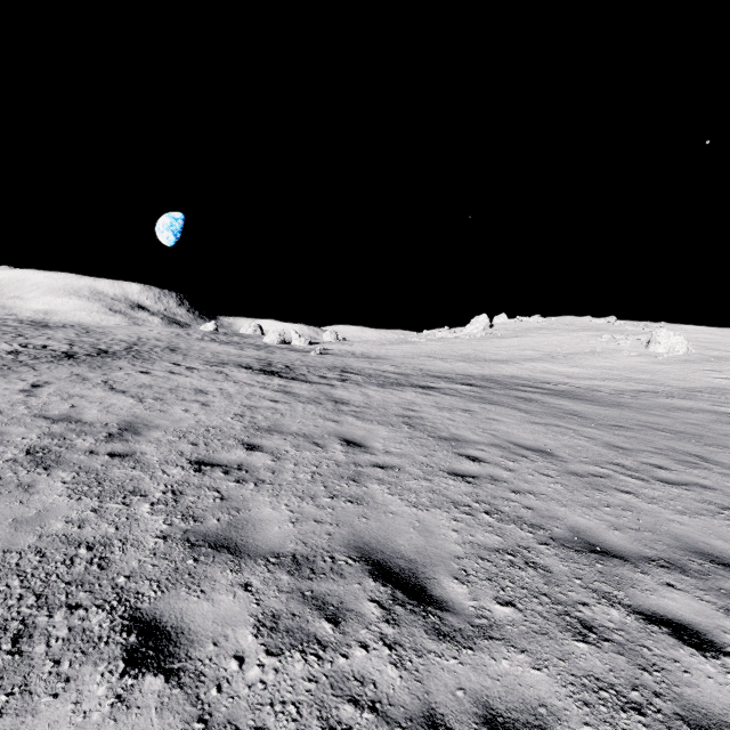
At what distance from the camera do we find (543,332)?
1870 inches

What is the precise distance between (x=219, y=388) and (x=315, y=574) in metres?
9.54

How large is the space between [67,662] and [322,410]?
25.7 ft

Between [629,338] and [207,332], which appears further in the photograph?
[207,332]

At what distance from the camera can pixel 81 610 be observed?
2.62 metres

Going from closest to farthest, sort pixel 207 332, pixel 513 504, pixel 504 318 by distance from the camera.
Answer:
pixel 513 504 < pixel 207 332 < pixel 504 318

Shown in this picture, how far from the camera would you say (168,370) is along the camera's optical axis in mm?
14812

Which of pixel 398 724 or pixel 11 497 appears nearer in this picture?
pixel 398 724

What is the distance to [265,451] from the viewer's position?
6.34 metres

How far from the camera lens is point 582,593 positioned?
3396 millimetres

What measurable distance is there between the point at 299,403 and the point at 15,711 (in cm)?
874

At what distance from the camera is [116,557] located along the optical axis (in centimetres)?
324

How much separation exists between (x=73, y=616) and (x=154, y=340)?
37746mm

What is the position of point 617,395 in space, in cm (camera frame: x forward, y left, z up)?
(1869, -1294, -155)

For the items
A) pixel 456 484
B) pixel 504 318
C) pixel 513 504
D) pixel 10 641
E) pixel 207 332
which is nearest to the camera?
pixel 10 641

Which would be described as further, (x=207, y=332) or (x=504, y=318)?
(x=504, y=318)

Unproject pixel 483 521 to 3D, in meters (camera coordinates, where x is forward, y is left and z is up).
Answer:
(4.59, -1.48, -1.97)

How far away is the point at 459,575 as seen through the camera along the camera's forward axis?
3480mm

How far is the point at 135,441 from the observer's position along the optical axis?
617 centimetres

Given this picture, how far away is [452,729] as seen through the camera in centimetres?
209

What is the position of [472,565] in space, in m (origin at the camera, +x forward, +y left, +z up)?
(3.67, -1.08, -2.01)

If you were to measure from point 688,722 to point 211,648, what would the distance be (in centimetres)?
306

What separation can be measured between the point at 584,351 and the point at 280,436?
37626mm
